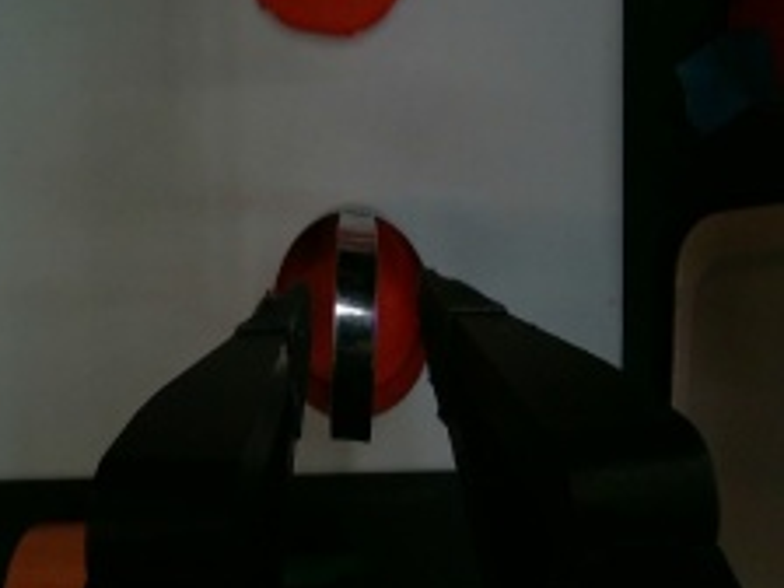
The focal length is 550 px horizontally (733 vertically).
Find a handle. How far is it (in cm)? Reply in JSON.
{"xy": [362, 323], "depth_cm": 15.3}
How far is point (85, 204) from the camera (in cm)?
22.0
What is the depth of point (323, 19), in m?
0.212
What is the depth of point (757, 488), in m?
0.218
